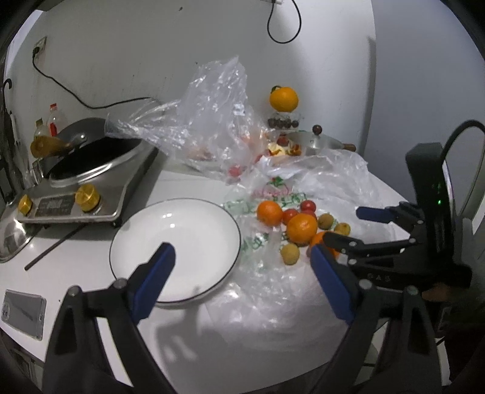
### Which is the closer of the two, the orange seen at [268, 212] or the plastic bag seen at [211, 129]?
the orange

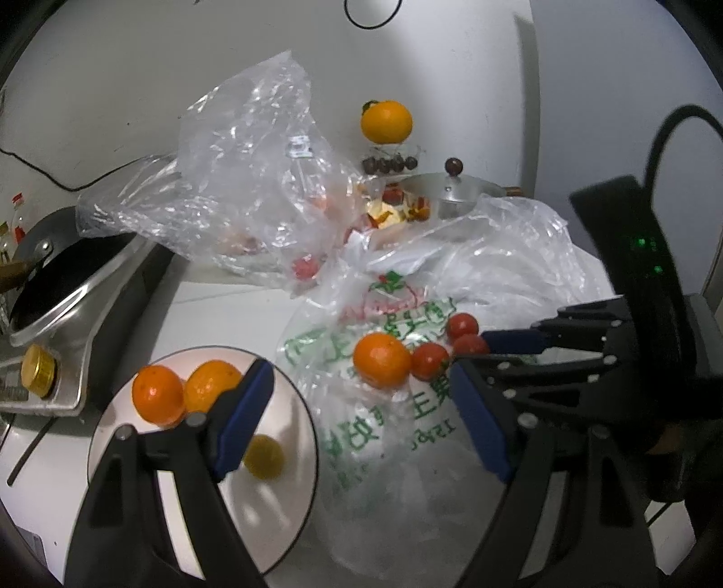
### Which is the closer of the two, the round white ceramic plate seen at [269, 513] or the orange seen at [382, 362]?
the round white ceramic plate

